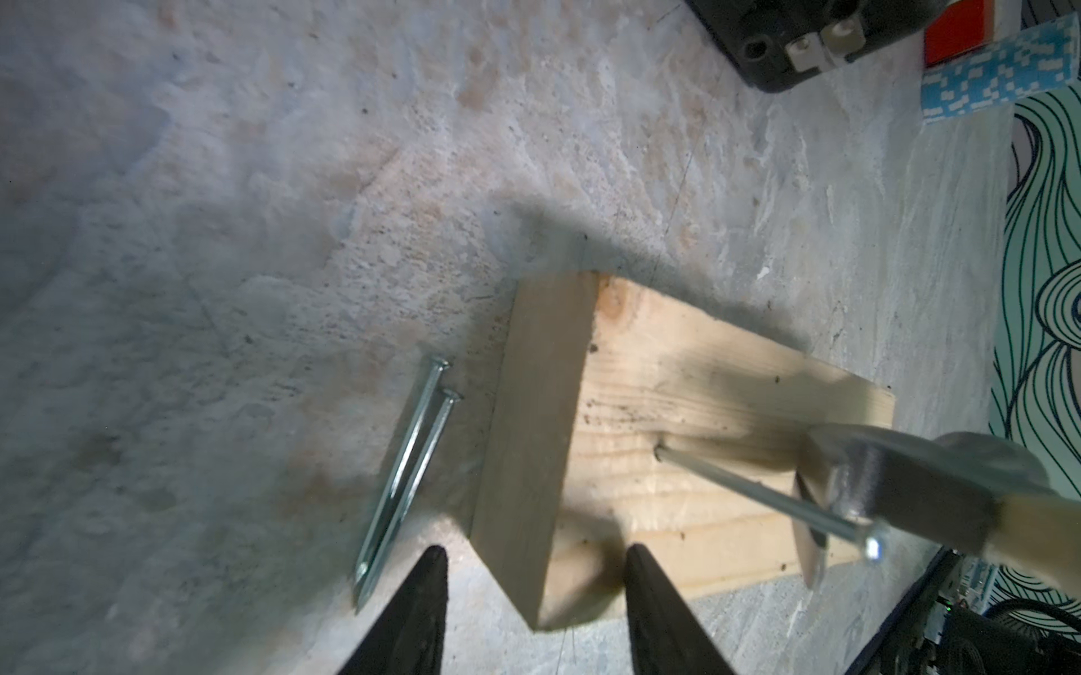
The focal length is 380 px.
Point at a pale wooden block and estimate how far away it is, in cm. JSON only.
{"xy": [625, 371], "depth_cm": 9.2}
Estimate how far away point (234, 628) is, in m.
0.087
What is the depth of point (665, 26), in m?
0.146
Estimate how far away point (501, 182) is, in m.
0.114
